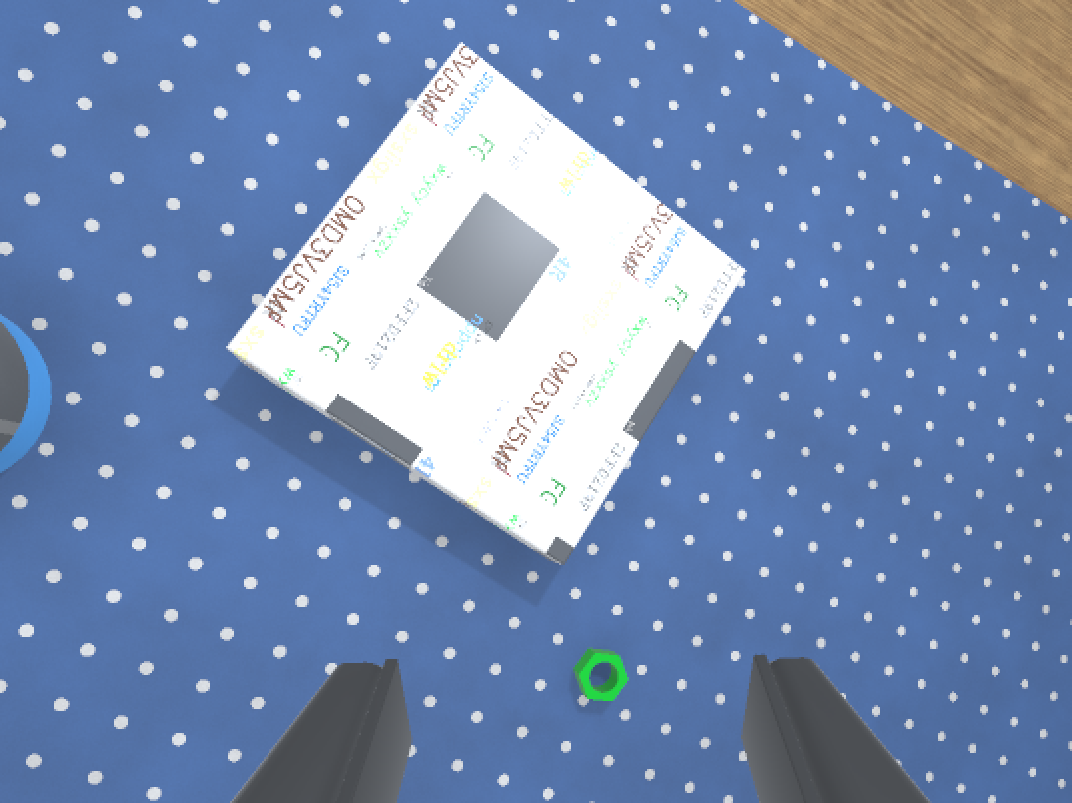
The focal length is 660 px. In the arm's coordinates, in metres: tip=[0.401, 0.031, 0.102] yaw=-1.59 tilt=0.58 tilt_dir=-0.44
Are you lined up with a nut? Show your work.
Nut: pixel (613, 680)
Going straight down, the gripper lands at: (463, 575)
Error right in the picture ≈ 0.063 m
Error up in the picture ≈ -0.047 m
Picture right, in the arm's axes = (cos(yaw), sin(yaw)) = (cos(-1.59), sin(-1.59)) = (-0.019, -1.000)
Picture up, in the arm's axes = (-sin(yaw), cos(yaw)) = (1.000, -0.019)
Move = error right × picture right + error up × picture up = 0.063 × (-0.019, -1.000) + (-0.047) × (1.000, -0.019) = (-0.048, -0.062) m
Target = tip + move = (0.401, 0.031) + (-0.048, -0.062) = (0.353, -0.031) m
Length of the move = √((-0.048)² + (-0.062)²) = 0.078 m
Lined up (within 0.02 m)? 0.078 ≥ 0.02, so no
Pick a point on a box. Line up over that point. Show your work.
Box: pixel (494, 308)
Going straight down, the gripper lands at: (463, 575)
Error right in the picture ≈ 0.010 m
Error up in the picture ≈ 0.105 m
Picture right, in the arm's axes = (cos(yaw), sin(yaw)) = (cos(-1.59), sin(-1.59)) = (-0.019, -1.000)
Picture up, in the arm's axes = (-sin(yaw), cos(yaw)) = (1.000, -0.019)
Move = error right × picture right + error up × picture up = 0.010 × (-0.019, -1.000) + 0.105 × (1.000, -0.019) = (0.105, -0.012) m
Target = tip + move = (0.401, 0.031) + (0.105, -0.012) = (0.506, 0.019) m
Length of the move = √(0.105² + (-0.012)²) = 0.106 m
Lined up before moving (within 0.02 m)? 0.106 ≥ 0.02, so no
